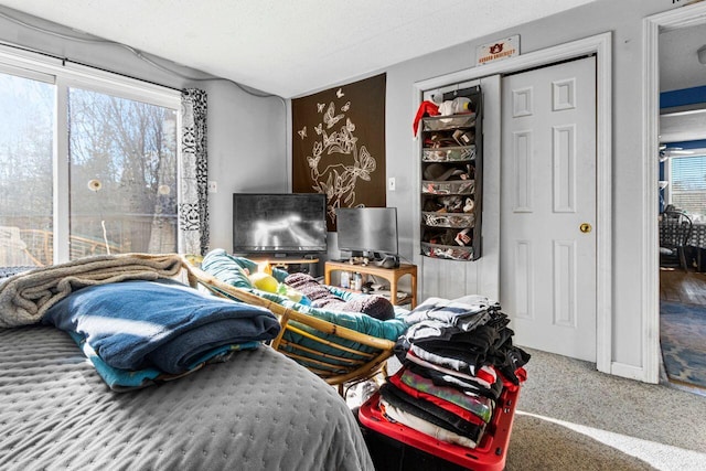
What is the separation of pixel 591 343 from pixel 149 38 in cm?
387

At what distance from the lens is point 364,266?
3131mm

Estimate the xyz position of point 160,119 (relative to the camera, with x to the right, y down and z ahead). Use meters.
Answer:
(-1.75, -1.05, 3.27)

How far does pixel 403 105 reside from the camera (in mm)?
3219

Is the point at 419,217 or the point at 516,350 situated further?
the point at 419,217

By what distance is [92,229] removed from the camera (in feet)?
9.43

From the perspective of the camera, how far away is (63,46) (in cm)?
259

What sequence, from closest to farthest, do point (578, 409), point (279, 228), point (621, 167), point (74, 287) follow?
point (74, 287) → point (578, 409) → point (621, 167) → point (279, 228)

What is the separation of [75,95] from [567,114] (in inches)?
143

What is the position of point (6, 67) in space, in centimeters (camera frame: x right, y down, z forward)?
(-235, -114, 245)

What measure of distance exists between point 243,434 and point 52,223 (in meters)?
2.98

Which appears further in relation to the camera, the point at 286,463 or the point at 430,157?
the point at 430,157

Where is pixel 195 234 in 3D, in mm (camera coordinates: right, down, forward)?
(-1449, -10, 3322)

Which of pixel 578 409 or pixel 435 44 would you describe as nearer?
pixel 578 409

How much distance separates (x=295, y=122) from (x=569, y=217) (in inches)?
116

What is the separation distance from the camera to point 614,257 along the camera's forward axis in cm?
226

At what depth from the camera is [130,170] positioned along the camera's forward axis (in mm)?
3096

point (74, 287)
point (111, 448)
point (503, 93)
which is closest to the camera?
point (111, 448)

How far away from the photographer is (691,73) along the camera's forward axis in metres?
3.63

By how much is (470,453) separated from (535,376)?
4.85 ft

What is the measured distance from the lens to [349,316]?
1351mm

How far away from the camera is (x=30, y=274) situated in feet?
3.24

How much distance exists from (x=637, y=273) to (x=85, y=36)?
13.5ft
